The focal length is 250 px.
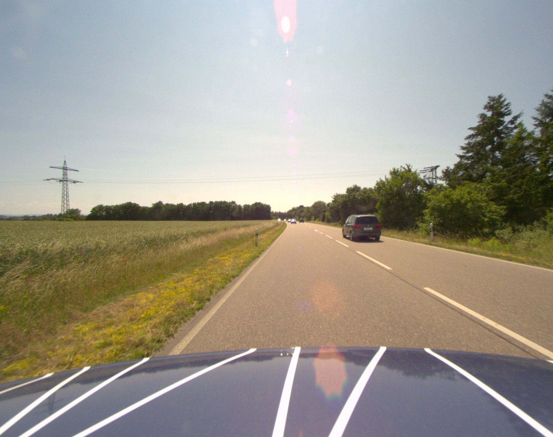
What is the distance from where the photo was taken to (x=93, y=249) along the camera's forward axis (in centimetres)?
958

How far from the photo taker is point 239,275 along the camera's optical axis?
7528mm

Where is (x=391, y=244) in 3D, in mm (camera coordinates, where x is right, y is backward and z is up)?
(6498, -13541, -1489)

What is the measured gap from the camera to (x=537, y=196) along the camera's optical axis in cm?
1821

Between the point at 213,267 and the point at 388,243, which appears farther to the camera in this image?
the point at 388,243

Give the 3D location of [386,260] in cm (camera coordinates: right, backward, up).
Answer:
(418, -911, -158)

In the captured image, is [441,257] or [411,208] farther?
[411,208]

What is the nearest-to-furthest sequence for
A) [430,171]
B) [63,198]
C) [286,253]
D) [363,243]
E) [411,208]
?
[286,253] < [363,243] < [411,208] < [430,171] < [63,198]

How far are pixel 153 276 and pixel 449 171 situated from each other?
1395 inches

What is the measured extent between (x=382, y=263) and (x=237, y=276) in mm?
5008

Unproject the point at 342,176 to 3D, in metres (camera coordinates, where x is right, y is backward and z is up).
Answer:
(11.09, -40.67, 6.88)

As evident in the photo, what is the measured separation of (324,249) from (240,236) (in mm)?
10052

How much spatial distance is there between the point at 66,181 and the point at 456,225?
241 feet

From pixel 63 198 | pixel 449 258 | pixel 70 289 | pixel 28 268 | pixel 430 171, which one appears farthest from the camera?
pixel 63 198

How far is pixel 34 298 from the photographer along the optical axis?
18.1 ft

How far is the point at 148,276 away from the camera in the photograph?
8.12 meters

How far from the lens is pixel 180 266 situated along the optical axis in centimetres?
957

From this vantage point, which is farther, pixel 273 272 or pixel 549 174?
pixel 549 174

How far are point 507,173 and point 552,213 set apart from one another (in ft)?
18.5

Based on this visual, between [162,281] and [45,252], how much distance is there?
350 centimetres

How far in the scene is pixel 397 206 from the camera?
25.8 meters

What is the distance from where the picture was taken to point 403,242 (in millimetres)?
14981

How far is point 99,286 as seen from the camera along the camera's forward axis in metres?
6.59
